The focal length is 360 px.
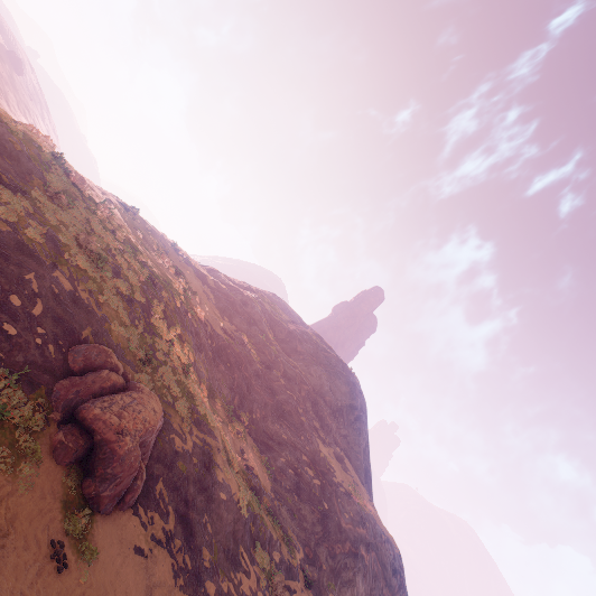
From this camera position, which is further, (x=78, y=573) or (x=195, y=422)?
(x=195, y=422)

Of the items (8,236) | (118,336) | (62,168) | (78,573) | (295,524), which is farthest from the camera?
(295,524)

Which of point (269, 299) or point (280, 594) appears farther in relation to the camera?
point (269, 299)

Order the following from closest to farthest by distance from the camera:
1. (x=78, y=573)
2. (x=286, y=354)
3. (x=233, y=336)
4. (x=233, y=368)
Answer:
(x=78, y=573), (x=233, y=368), (x=233, y=336), (x=286, y=354)

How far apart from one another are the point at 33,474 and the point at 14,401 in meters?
2.08

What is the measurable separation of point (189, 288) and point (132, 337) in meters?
14.8

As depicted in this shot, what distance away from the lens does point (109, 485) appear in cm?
1163

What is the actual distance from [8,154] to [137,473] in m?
15.7

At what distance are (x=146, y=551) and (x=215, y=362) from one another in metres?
17.1

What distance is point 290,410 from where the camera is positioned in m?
34.8

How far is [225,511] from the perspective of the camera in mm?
17592

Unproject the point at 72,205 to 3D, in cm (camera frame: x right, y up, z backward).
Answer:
(-1234, 505, -1877)

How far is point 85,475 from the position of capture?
1166 cm

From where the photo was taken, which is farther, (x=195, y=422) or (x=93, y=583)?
(x=195, y=422)

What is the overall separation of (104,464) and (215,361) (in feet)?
58.1

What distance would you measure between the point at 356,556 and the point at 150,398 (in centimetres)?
2270

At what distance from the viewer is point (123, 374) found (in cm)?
1493

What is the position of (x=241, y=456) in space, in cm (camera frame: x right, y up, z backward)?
(-382, -1033, -2413)

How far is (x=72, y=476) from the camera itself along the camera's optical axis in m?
11.1

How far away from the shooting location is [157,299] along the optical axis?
73.9 feet

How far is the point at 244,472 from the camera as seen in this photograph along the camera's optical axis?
22.9 m

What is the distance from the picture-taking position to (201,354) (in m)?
27.0

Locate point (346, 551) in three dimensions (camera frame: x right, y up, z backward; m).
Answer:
(3.37, -18.09, -27.07)
